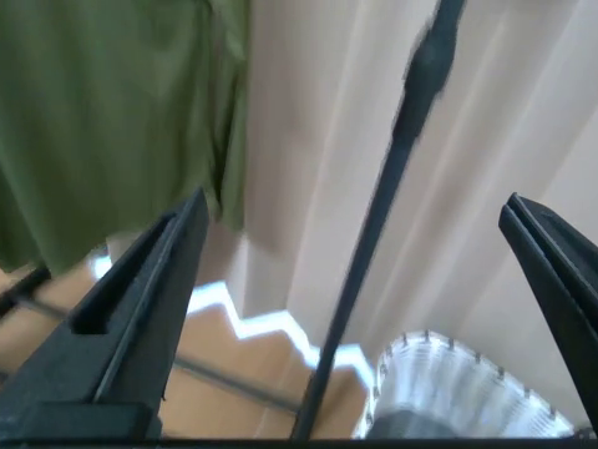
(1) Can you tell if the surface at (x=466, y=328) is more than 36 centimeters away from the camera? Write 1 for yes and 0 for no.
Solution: 1
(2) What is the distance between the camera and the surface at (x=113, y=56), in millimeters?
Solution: 503
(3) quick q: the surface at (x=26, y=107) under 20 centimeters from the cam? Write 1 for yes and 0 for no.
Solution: 0
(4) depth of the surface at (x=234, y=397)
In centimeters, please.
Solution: 83.5
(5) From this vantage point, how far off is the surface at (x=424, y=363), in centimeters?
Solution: 54.0
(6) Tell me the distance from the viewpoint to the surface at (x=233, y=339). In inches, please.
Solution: 36.7
